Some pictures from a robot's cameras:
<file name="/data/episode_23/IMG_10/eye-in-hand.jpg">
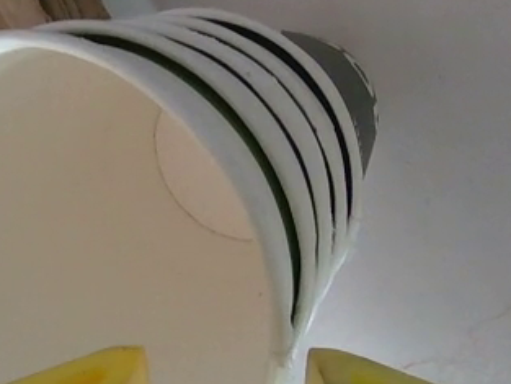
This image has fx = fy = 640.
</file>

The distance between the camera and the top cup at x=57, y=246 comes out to one hundred fifty-six millimetres.
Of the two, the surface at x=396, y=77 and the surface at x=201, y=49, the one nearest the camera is the surface at x=201, y=49.
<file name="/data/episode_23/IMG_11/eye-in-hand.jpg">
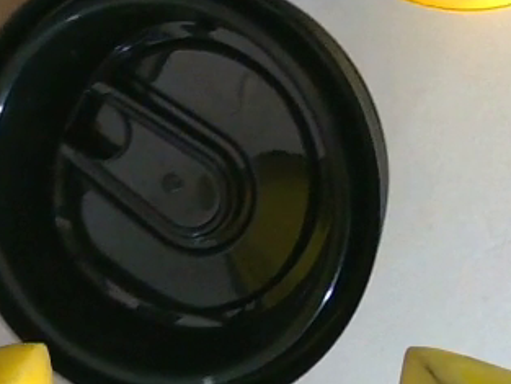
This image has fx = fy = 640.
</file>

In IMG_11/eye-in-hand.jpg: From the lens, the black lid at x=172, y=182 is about one hundred thirty-nine millimetres away.
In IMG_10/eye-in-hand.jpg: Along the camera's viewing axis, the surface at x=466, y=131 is two hundred fifty-one millimetres out.
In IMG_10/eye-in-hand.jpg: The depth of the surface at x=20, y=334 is one hundred forty-one millimetres.
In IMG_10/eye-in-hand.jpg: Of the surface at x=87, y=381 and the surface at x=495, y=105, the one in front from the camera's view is the surface at x=87, y=381.
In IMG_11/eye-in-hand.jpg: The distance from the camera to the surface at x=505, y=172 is one hundred eighty-six millimetres.
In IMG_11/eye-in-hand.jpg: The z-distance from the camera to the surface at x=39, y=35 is one hundred twenty-four millimetres.
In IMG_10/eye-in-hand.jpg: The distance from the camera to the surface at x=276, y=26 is two hundred sixty-three millimetres.
